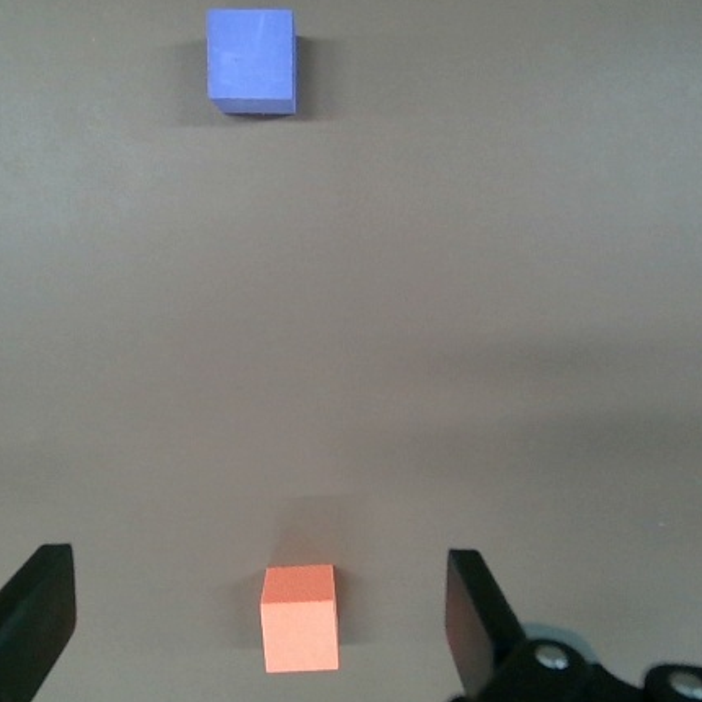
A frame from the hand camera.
Question: The blue block @ (250, 49) left of the gripper?
A: No
B: Yes
Answer: B

Question: how much sideways and how much vertical for the gripper to target the orange block @ (297, 601)
A: 0.6 cm right; 20.2 cm down
B: 0.6 cm right; 20.2 cm up
Answer: A

Question: Looking through the gripper camera, what's the vertical distance between the gripper's aim line and the blue block @ (250, 49)?
A: 22.2 cm down
B: 22.2 cm up
Answer: B

Question: What's the distance to the orange block @ (297, 601) from the camera position?
A: 51.5 cm
B: 24.3 cm
Answer: A

